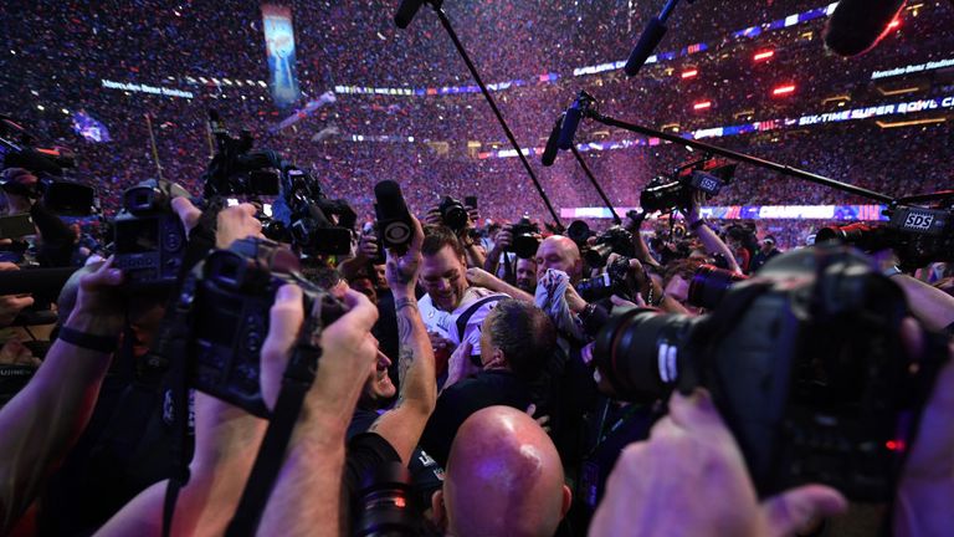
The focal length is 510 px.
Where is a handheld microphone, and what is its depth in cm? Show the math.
Pixel: (393, 215)
Edges: (384, 180), (400, 250)
Size in pixels = sqrt((400 - 384)^2 + (250 - 180)^2) = 72 px
True size ≈ 10.0 cm
Depth = focal length * true size / size in pixels = 510 * 10.0 / 72 = 70.8 cm
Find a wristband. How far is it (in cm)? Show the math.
Pixel: (88, 339)
Edges: (57, 333), (116, 346)
Size in pixels = sqrt((116 - 57)^2 + (346 - 333)^2) = 60 px
True size ≈ 6.9 cm
Depth = focal length * true size / size in pixels = 510 * 6.9 / 60 = 58.6 cm
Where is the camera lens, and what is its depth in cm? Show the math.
Pixel: (642, 352)
Edges: (608, 379), (692, 317)
Size in pixels = sqrt((692 - 608)^2 + (379 - 317)^2) = 104 px
True size ≈ 7.9 cm
Depth = focal length * true size / size in pixels = 510 * 7.9 / 104 = 38.7 cm
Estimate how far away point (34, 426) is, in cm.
57.1
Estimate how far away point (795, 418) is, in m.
0.290
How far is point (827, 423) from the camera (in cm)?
29.4
